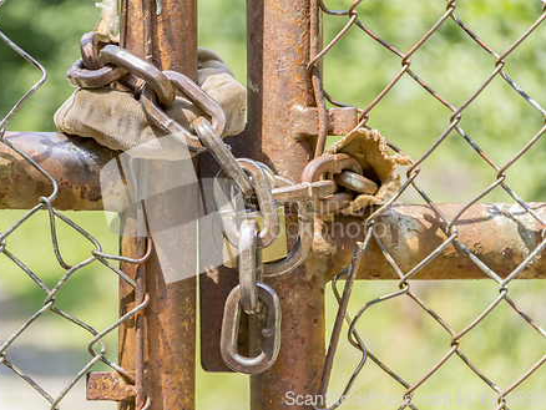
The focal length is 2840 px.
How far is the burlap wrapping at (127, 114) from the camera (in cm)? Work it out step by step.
Edges: (60, 130), (232, 73)
True size ≈ 10.5 cm
Size in pixels = √((232 - 60)² + (130 - 73)²) = 181 px
Depth = focal length · true size / size in pixels = 2840 · 10.5 / 181 = 164.8 cm
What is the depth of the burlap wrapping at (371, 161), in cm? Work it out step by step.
Edges: (360, 127), (381, 204)
True size ≈ 4.8 cm
Size in pixels = √((381 - 360)² + (204 - 127)²) = 80 px
Depth = focal length · true size / size in pixels = 2840 · 4.8 / 80 = 170.4 cm
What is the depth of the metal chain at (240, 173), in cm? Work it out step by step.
Edges: (88, 32), (270, 367)
True size ≈ 22.0 cm
Size in pixels = √((270 - 88)² + (367 - 32)²) = 381 px
Depth = focal length · true size / size in pixels = 2840 · 22.0 / 381 = 164.0 cm
